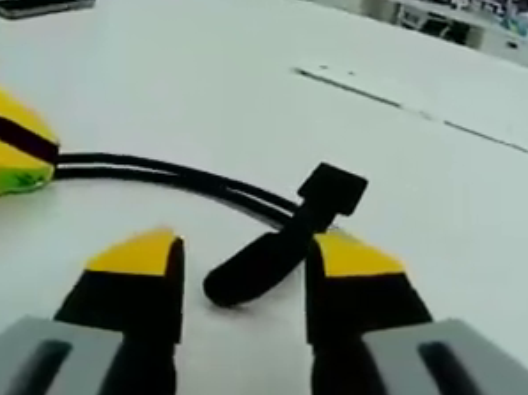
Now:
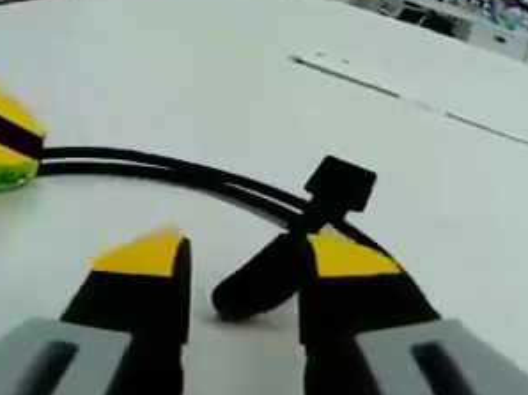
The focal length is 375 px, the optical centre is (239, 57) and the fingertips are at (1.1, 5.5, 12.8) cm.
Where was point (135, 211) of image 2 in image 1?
[141, 213]
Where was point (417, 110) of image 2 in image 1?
[418, 120]
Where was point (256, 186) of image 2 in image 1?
[252, 191]
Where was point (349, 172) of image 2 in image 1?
[341, 178]
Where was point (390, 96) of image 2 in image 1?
[392, 106]
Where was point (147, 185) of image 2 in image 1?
[153, 189]
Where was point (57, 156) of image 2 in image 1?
[71, 162]
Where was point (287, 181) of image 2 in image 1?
[283, 187]
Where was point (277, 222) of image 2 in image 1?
[270, 224]
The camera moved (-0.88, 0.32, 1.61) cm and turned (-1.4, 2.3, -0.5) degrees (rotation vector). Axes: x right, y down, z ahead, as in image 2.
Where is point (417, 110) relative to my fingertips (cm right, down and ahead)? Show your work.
Match in image 1: (418, 120)
Lens distortion: significant, but it mostly cancels in the depth
With the camera's turn undone = (418, 120) rotated by (1.4, -2.3, 0.5) degrees = (399, 111)
Shift in x = 399 − 417 = -18 px
Pixels from centre = 399 − 239 = 160 px
Depth = (focal length × move right − pixels from centre × move ahead) / shift = (375 × (-0.88) − 160 × 1.61) / (-18) = (-330 − 257.6) / (-18) = -587.6 / (-18) = 32.6 cm
Right of the camera ≈ 16.9 cm
Down from the camera ≈ 5.1 cm
Offset = (right, down, depth) − fingertips = (16.9, 5.1, 32.6) − (1.1, 5.5, 12.8) = (15.8, -0.4, 19.8) cm
Would the fingertips close on that exact spot? no
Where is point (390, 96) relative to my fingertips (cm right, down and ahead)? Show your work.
Match in image 1: (392, 106)
Lens distortion: significant, but it mostly cancels in the depth
With the camera's turn undone = (392, 106) rotated by (1.4, -2.3, 0.5) degrees = (374, 97)
Shift in x = 374 − 390 = -16 px
Pixels from centre = 374 − 239 = 135 px
Depth = (focal length × move right − pixels from centre × move ahead) / shift = (375 × (-0.88) − 135 × 1.61) / (-16) = (-330 − 217.35) / (-16) = -547.35 / (-16) = 34.2 cm
Right of the camera ≈ 14.7 cm
Down from the camera ≈ 3.8 cm
Offset = (right, down, depth) − fingertips = (14.7, 3.8, 34.2) − (1.1, 5.5, 12.8) = (13.6, -1.7, 21.4) cm
Would the fingertips close on that exact spot? no
